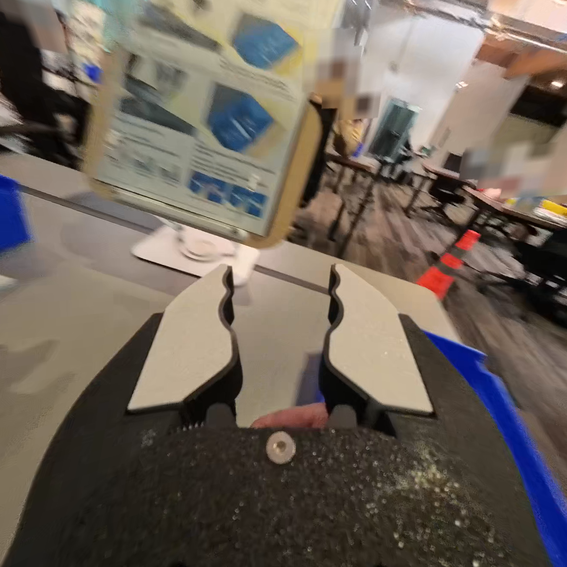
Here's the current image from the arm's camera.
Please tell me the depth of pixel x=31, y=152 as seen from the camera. The depth is 1.077 metres.
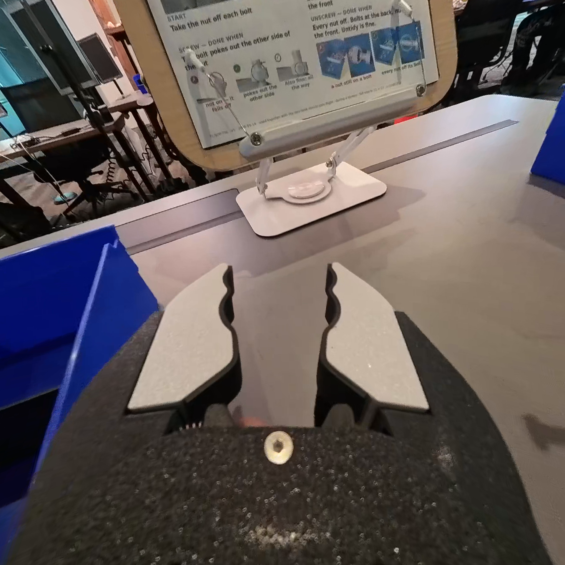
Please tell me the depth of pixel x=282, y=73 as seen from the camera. The depth is 0.238 metres.
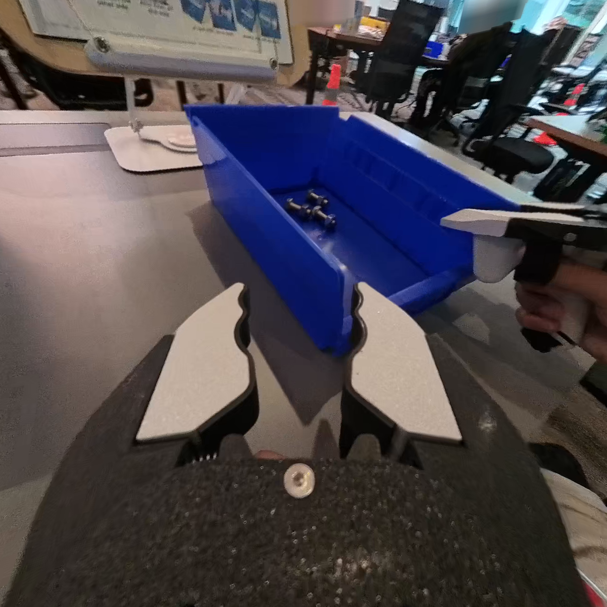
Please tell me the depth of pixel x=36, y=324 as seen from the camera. The depth is 0.198 metres.
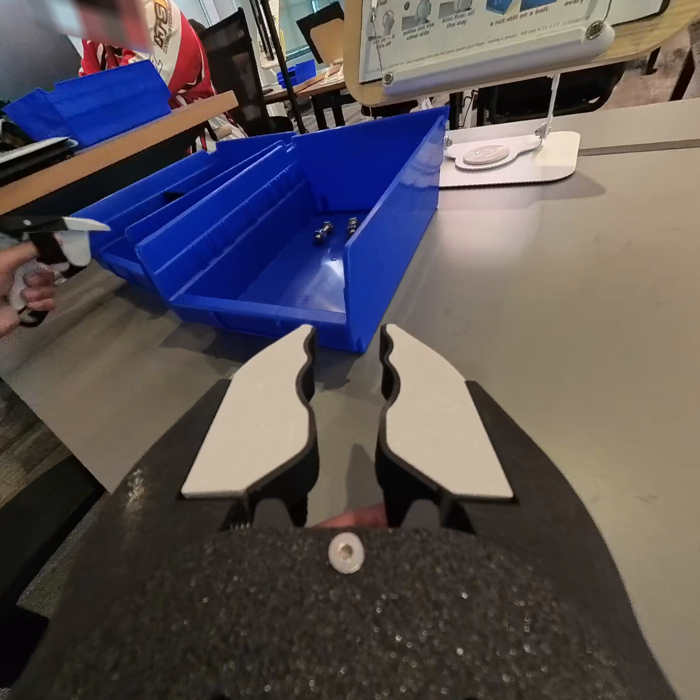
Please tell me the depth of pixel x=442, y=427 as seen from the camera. The depth is 0.078 metres.
